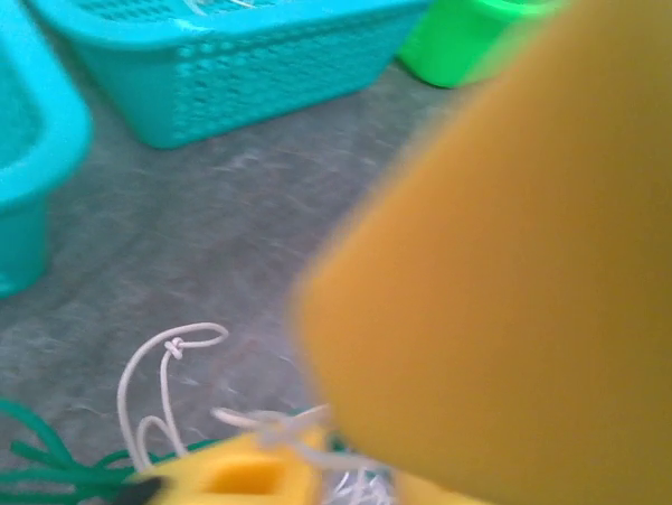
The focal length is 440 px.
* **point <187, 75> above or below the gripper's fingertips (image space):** above
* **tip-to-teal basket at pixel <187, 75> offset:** 8.7 cm left / 6.4 cm up / 17.0 cm forward
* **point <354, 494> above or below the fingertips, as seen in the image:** below
